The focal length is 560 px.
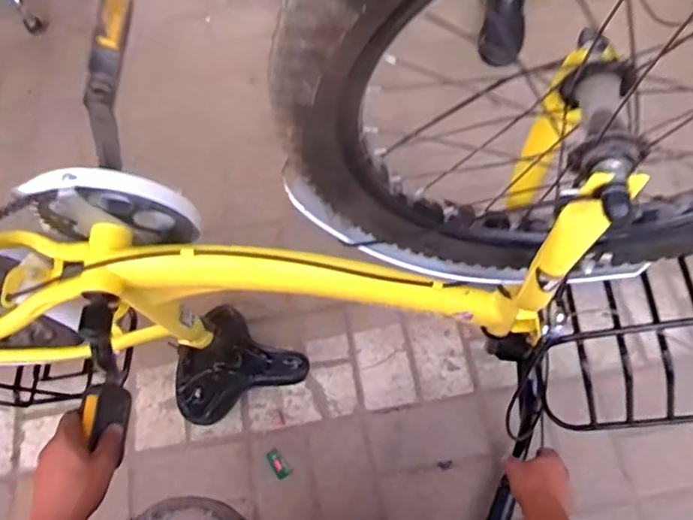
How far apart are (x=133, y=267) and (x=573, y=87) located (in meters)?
0.411

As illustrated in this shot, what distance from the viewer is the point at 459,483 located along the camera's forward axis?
2.954 feet

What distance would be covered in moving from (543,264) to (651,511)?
683mm

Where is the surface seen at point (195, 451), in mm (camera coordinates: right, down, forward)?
(-253, 320, 941)

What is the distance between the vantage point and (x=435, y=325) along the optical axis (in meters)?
1.002

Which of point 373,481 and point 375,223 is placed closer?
point 375,223

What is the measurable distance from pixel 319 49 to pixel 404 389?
766 millimetres

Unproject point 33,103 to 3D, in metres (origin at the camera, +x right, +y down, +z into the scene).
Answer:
(-0.716, -0.358, 1.285)

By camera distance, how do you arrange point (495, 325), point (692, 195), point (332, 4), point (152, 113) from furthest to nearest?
point (152, 113)
point (495, 325)
point (692, 195)
point (332, 4)

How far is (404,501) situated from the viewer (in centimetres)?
89.3

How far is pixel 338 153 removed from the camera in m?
0.363

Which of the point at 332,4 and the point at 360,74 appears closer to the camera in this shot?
the point at 332,4

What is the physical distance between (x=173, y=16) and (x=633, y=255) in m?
1.160

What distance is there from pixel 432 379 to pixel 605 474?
0.981ft

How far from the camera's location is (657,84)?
0.344m

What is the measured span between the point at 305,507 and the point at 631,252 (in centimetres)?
66.2

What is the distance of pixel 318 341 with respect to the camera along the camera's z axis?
3.290 feet

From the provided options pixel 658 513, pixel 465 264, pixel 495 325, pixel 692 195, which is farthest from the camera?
pixel 658 513

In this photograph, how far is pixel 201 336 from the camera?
2.450ft

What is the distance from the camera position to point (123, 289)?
0.539m

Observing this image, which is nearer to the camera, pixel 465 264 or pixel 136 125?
pixel 465 264

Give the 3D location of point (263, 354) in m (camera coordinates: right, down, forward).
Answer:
(-0.136, 0.154, 0.917)

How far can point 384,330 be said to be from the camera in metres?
1.009
